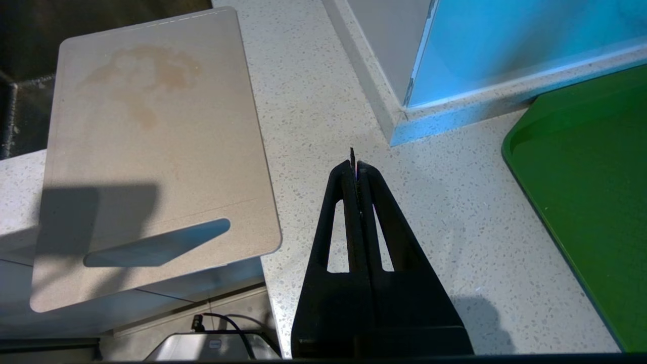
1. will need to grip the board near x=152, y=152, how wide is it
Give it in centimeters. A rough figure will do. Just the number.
26
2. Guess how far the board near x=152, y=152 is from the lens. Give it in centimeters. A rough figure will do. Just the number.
39
